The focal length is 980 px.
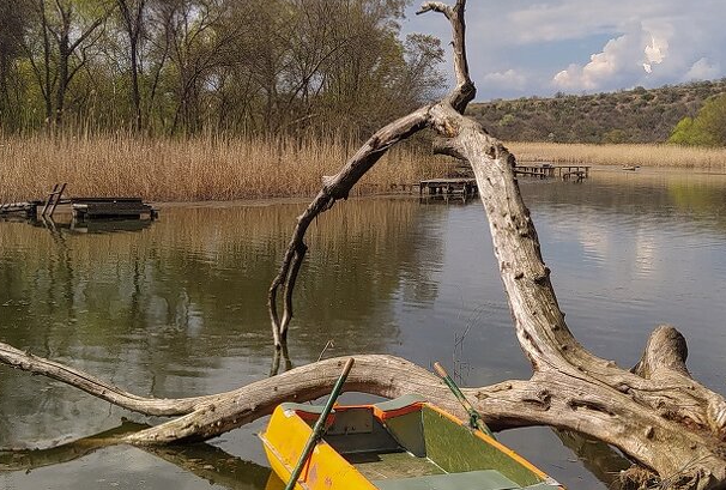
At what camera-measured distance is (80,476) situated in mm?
7135

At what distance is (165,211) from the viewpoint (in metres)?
25.1

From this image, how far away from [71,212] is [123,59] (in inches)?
802

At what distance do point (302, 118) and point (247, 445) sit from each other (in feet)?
106

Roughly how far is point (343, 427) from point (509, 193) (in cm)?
223

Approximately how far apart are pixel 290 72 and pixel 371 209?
1476cm

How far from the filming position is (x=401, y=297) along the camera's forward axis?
14.2 m

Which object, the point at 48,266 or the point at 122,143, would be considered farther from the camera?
the point at 122,143

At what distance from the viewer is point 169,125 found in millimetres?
41242

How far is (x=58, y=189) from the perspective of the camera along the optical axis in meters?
22.1

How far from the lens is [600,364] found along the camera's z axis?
6688 millimetres

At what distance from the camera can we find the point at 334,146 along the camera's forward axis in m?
32.1

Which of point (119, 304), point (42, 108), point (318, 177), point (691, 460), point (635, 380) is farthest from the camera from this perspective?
point (42, 108)

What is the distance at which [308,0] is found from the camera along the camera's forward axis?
40.5 metres

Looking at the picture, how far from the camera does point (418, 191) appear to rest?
3558cm

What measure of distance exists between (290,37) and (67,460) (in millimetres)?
34666

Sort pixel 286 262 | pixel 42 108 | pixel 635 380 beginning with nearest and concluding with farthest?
pixel 635 380, pixel 286 262, pixel 42 108

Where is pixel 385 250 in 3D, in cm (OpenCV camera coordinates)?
(44, 11, 1908)

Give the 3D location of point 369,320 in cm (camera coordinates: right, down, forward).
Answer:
(9, 97, 1259)

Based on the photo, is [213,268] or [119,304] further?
[213,268]

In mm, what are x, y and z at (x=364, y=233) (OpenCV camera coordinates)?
(45, -275, 22162)

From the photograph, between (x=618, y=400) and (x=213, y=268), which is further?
(x=213, y=268)

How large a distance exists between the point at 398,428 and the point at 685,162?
5377 cm
